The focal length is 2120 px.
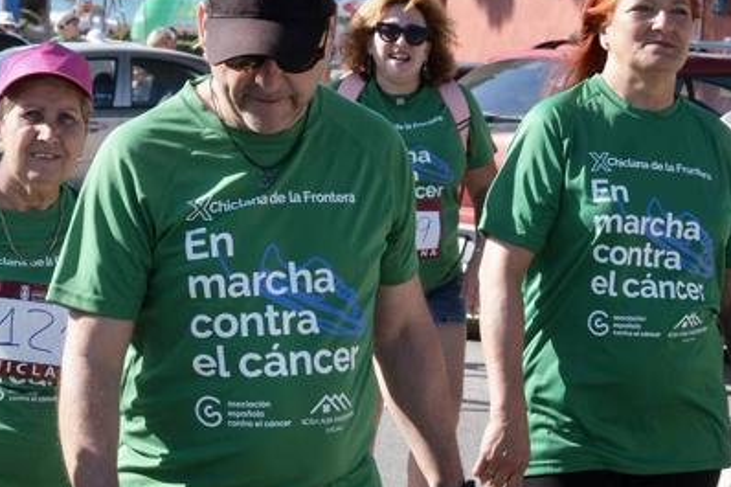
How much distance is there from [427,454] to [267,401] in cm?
45

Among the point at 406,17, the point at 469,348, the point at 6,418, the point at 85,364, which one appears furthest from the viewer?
the point at 469,348

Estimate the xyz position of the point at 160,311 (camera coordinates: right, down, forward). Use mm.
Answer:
(-354, 118, 3654)

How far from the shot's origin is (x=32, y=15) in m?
61.3

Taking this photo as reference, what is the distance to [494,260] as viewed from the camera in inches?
190

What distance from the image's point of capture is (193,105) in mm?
3746

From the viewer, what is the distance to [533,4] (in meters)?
26.5

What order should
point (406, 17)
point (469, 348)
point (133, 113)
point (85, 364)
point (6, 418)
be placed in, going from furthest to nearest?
point (133, 113)
point (469, 348)
point (406, 17)
point (6, 418)
point (85, 364)

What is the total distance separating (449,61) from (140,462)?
422 cm

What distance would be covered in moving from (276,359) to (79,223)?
42cm

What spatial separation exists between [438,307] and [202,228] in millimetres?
3857

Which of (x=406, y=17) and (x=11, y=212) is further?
(x=406, y=17)

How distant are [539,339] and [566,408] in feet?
0.61

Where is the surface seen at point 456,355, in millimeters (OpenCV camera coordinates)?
(320, 395, 7481)

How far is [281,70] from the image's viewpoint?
3628 millimetres

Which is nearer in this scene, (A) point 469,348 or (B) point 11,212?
(B) point 11,212

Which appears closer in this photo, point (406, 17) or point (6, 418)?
point (6, 418)

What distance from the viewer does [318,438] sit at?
367 cm

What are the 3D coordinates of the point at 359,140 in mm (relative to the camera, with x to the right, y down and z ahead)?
(-12, -185, 3820)

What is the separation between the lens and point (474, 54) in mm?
27343

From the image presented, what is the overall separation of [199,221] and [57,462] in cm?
111

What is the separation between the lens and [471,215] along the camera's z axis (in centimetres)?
1196

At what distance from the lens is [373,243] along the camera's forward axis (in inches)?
149
